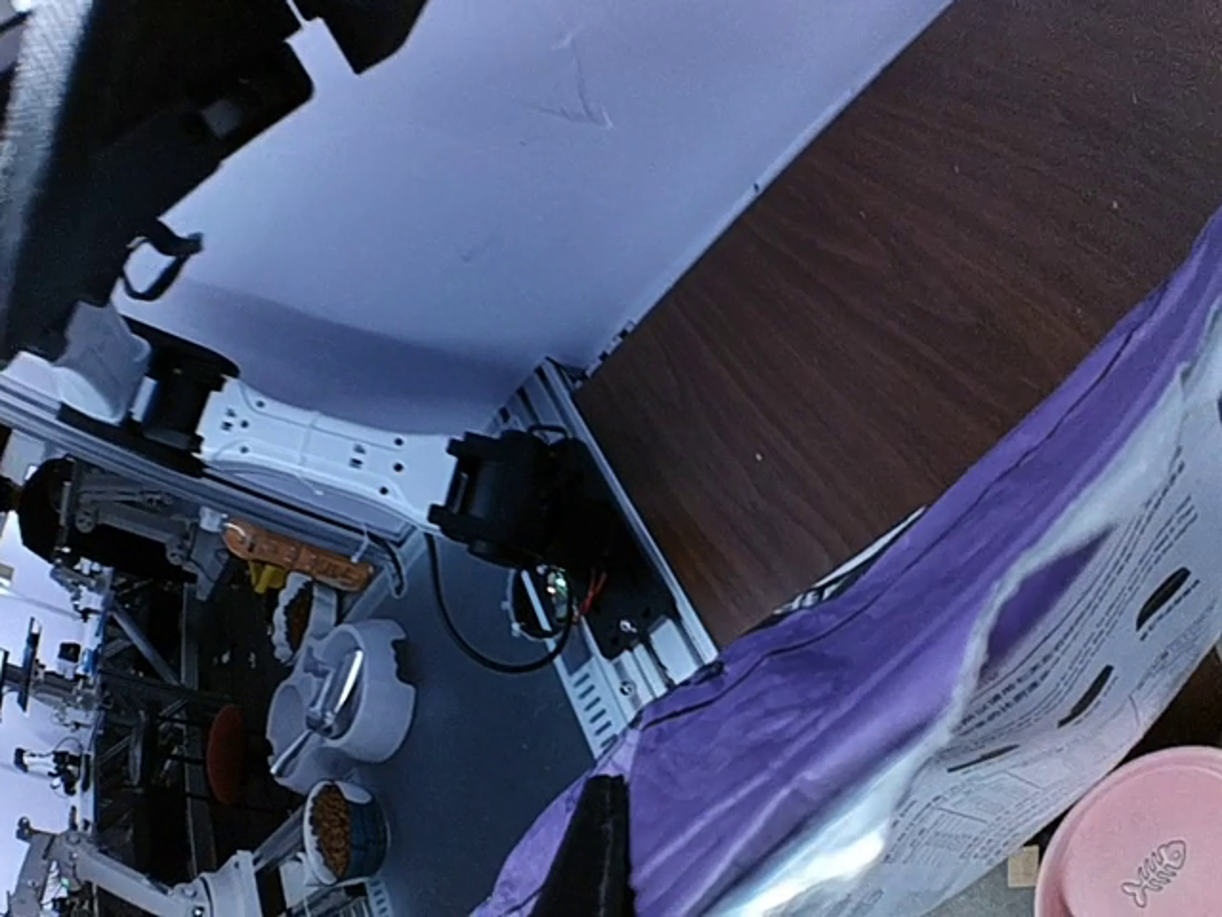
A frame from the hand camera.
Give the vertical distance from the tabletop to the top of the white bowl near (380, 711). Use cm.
5.3

